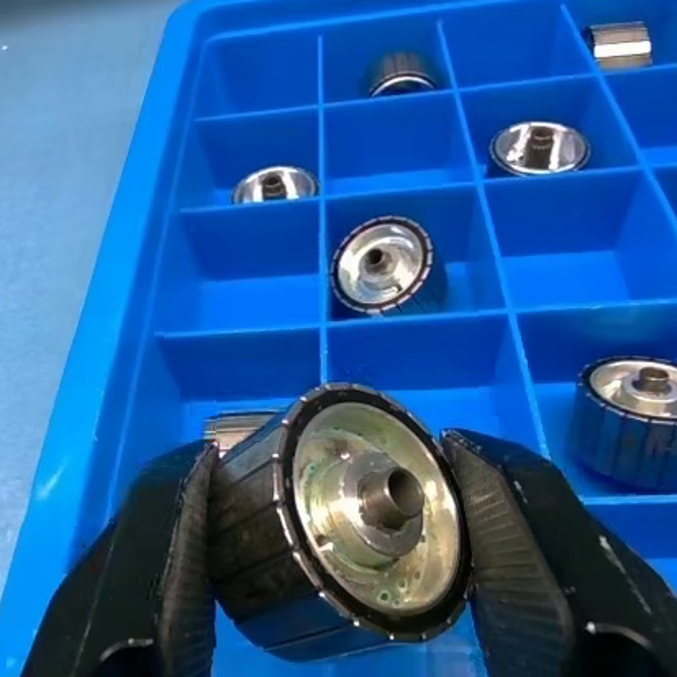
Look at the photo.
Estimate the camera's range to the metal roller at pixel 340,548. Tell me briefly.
Around 3.3 inches.
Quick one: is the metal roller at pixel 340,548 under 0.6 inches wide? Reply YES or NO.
NO
